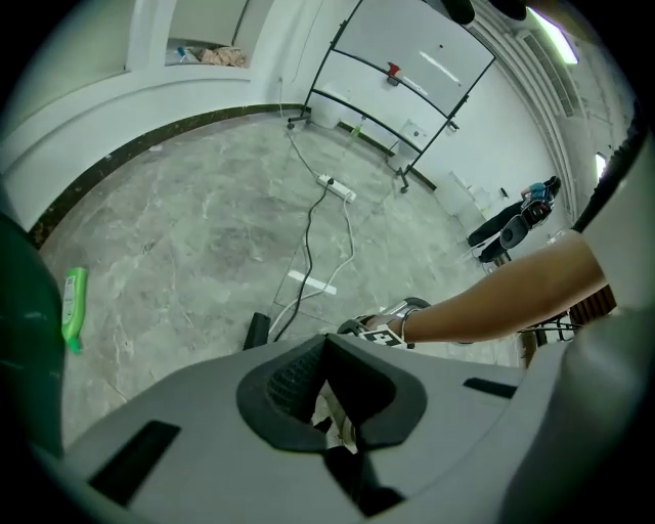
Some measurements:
pixel column 207, row 204 camera distance (m) = 0.481
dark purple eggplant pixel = not found
pixel column 443, row 174 or pixel column 374, row 168 farther away = pixel column 443, row 174
the power strip depth value (m) = 0.818
